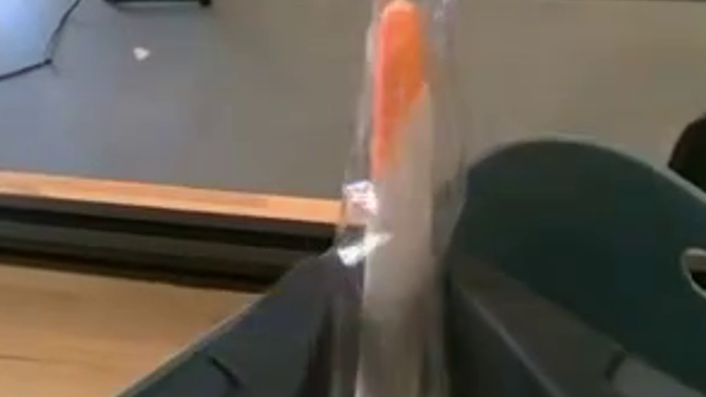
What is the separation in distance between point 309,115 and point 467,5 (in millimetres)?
489

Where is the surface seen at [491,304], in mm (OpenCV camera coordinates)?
(15, 12, 88)

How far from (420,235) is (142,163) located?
1473mm

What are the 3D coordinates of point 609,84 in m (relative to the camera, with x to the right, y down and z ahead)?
(0.516, -0.231, 1.573)

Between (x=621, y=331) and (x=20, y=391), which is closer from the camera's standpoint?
(x=621, y=331)

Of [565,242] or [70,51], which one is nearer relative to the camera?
[565,242]

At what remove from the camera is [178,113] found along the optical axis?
5.212ft

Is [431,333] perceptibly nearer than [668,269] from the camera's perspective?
Yes

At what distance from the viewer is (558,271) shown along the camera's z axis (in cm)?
21.7

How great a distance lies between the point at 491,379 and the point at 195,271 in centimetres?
21.6

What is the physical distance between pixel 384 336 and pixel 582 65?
1612 millimetres

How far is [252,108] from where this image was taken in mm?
1584

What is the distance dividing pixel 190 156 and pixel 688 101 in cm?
97.7

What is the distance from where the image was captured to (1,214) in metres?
0.30

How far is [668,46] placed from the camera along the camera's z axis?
1.63 metres

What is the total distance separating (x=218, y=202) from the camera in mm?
294

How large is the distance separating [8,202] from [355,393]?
24.7 cm

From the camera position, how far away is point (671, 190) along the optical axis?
0.651 ft

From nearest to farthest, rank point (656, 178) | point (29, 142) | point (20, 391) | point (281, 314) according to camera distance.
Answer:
point (281, 314) < point (656, 178) < point (20, 391) < point (29, 142)

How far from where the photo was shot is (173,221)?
0.944 ft

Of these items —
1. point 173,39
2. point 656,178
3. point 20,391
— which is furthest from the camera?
point 173,39

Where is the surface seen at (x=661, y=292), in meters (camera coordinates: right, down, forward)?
(0.079, 0.024, 0.204)

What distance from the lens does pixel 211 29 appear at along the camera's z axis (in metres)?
1.76
